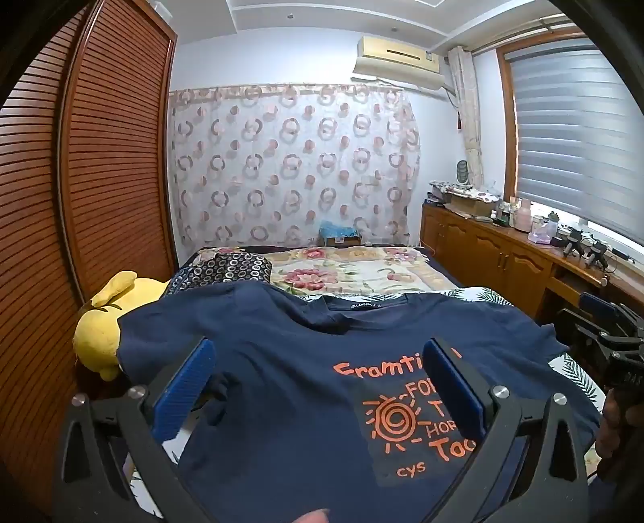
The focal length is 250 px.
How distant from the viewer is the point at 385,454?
196 millimetres

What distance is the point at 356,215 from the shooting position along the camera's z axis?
2213mm

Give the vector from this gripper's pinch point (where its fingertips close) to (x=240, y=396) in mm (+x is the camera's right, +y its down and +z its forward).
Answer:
(-81, 97, 90)

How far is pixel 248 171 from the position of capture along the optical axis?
76.65 inches

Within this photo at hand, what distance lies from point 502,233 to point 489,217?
342 millimetres

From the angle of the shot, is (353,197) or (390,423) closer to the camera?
(390,423)

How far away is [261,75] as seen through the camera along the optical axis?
5.356ft

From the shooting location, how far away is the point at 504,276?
1.285 m

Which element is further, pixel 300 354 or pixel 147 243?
pixel 147 243

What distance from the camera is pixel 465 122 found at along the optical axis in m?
1.692

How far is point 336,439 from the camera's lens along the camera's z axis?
0.218 meters

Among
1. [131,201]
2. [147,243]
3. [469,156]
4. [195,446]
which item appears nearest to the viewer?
[195,446]

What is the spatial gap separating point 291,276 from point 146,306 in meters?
0.943

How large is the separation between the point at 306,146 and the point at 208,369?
7.026 ft

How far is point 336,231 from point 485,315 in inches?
70.67

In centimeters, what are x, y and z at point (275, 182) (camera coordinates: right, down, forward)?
(-38.5, -72.8, 202.0)

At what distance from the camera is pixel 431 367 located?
0.316 feet

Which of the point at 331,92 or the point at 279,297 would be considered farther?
the point at 331,92

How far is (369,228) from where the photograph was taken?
225.9 cm

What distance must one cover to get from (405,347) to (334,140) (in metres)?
2.016

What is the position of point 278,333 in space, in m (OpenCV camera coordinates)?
(-0.055, 0.089, 0.321)

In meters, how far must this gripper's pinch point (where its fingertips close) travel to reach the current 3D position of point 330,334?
0.267

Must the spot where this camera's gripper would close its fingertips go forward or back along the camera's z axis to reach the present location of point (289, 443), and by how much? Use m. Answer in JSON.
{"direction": "forward", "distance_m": 0.080}

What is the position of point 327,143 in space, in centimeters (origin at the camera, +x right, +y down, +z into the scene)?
(6.5, -107.8, 195.5)

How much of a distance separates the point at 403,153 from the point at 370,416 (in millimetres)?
2285

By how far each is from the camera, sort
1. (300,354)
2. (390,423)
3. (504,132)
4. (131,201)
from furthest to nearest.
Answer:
1. (504,132)
2. (131,201)
3. (300,354)
4. (390,423)

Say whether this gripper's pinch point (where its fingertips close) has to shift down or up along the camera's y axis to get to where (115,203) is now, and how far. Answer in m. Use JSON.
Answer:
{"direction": "up", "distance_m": 0.273}
